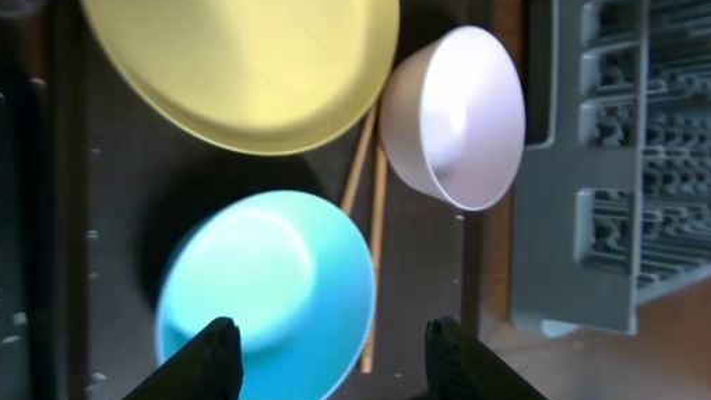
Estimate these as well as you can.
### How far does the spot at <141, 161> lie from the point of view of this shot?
223 mm

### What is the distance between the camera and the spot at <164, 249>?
234 mm

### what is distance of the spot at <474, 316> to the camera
382 mm

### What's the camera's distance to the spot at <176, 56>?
226 mm

